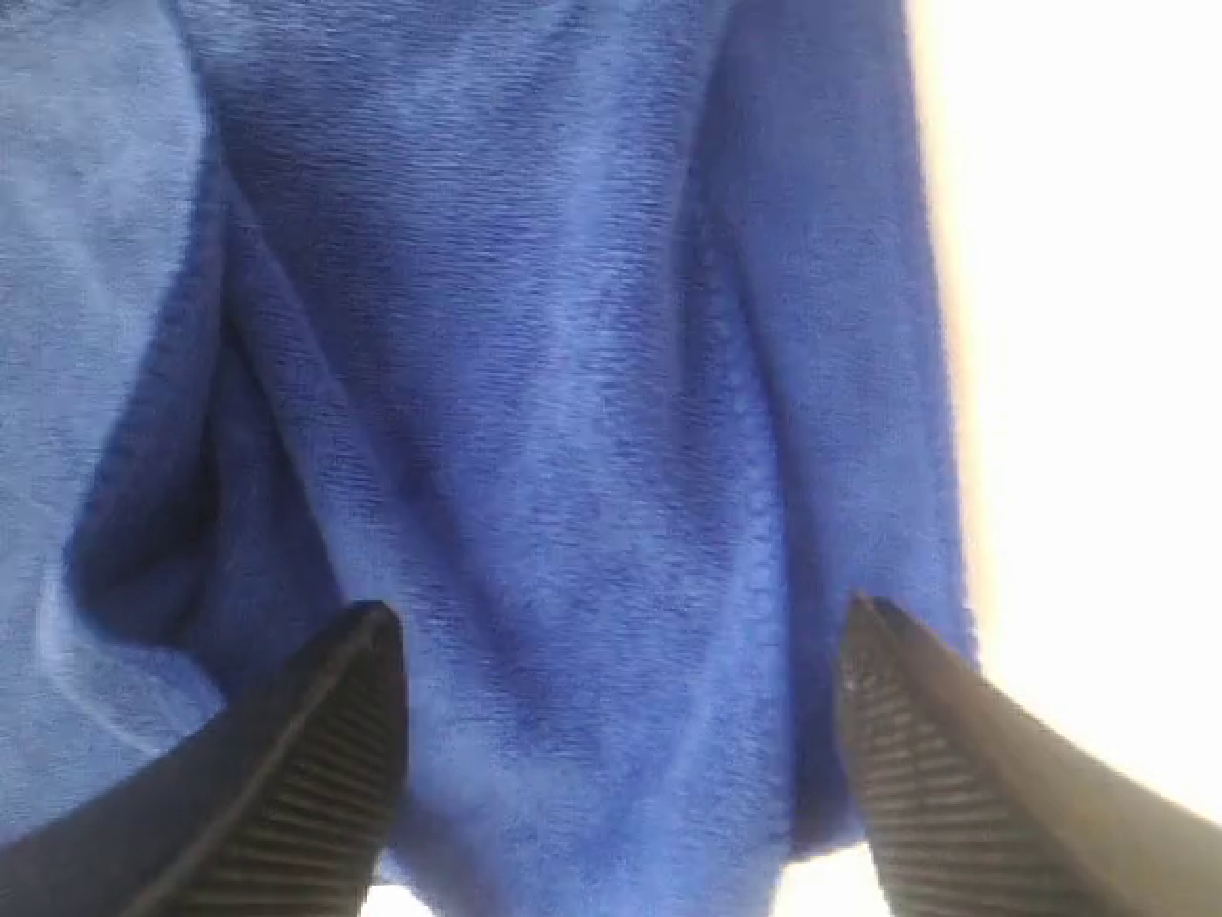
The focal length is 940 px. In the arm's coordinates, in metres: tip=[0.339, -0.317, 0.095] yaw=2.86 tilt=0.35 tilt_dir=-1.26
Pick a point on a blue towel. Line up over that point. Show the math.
Blue towel: at (510, 319)
Going straight down, the gripper lands at: (676, 569)
Error right in the picture ≈ -0.033 m
Error up in the picture ≈ 0.046 m
Picture right, in the arm's axes = (cos(yaw), sin(yaw)) = (cos(2.86), sin(2.86)) = (-0.961, 0.278)
Picture up, in the arm's axes = (-sin(yaw), cos(yaw)) = (-0.278, -0.961)
Move = error right · picture right + error up · picture up = -0.033 · (-0.961, 0.278) + 0.046 · (-0.278, -0.961) = (0.019, -0.053) m
Goal = tip + move = (0.339, -0.317) + (0.019, -0.053) = (0.358, -0.370) m
Distance to move = √(0.019² + (-0.053)²) = 0.056 m
Lined up already (within 0.02 m)? 0.056 ≥ 0.02, so no
